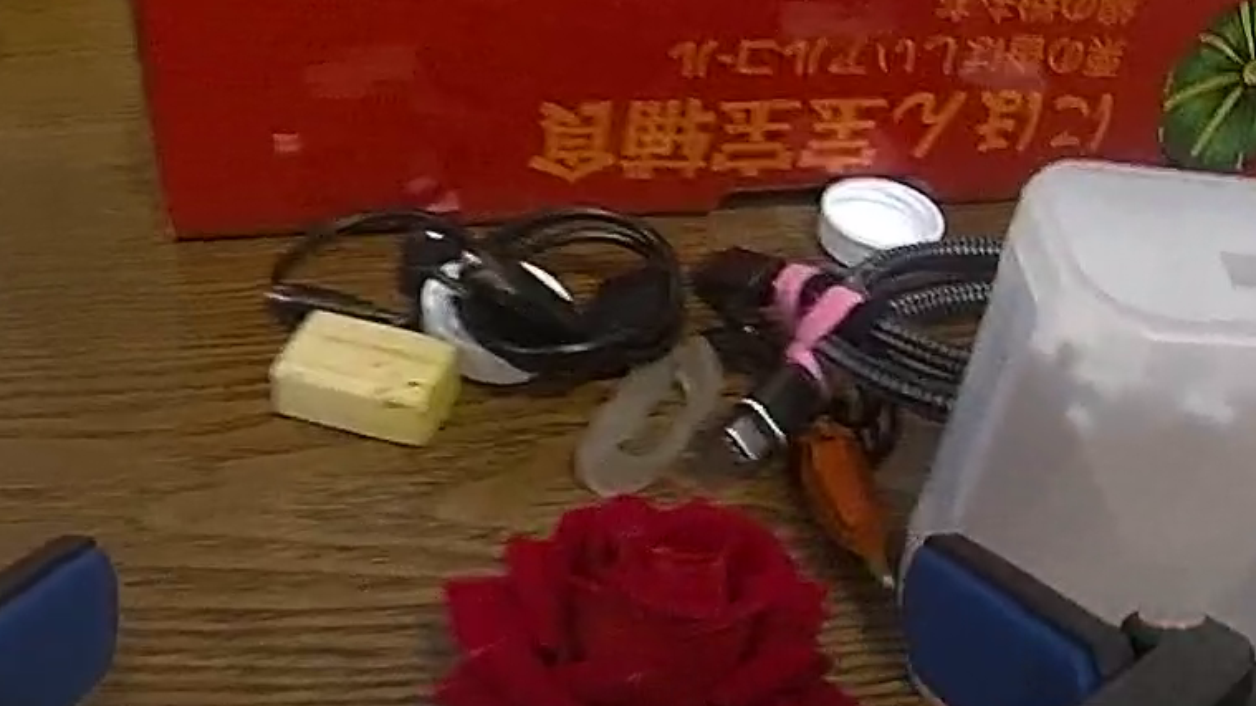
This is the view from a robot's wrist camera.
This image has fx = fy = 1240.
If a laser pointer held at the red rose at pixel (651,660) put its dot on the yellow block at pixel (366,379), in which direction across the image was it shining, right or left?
left
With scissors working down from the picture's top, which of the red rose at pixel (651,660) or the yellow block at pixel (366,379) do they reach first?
the yellow block
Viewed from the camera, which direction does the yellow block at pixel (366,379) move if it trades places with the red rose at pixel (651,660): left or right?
right
